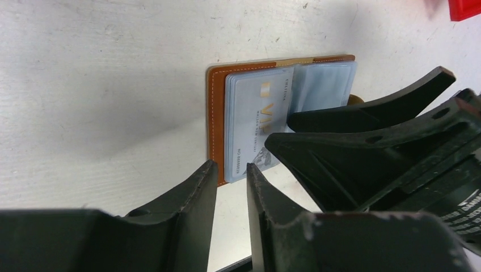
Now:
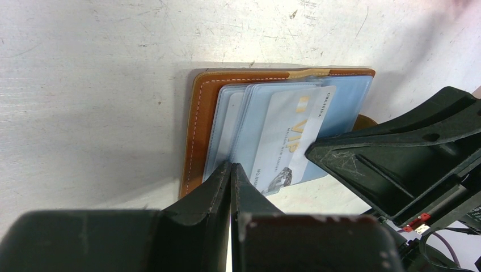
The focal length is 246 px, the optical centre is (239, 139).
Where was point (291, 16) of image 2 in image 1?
[303, 7]
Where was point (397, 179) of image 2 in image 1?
moved
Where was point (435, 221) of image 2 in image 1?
moved
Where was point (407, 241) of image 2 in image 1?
hidden
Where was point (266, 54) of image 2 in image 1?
[287, 33]
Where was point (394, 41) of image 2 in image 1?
[380, 33]
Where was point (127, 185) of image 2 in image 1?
[190, 124]
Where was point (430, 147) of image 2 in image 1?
moved
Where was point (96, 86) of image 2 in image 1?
[183, 43]
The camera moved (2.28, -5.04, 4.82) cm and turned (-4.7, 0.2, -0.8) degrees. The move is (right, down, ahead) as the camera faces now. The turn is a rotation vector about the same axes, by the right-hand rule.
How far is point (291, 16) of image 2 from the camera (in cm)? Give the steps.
Match in image 1: (303, 7)
Lens distortion: small
With the camera's turn undone = (303, 7) rotated by (4.7, -0.2, 0.8) degrees = (307, -19)
Shift in y = -19 - 16 = -35 px
Pixels from centre = -19 - 139 = -158 px
Depth = (focal length · move down - pixels from centre · move ahead) / shift = (246 · (-5.04) - (-158) · 4.82) / (-35) = (-1239.84 - (-761.56)) / (-35) = -478.28 / (-35) = 13.7 cm
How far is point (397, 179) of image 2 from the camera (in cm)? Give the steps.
Match in image 1: it moved, so can't triangulate
Estimated depth ≈ 17.9 cm
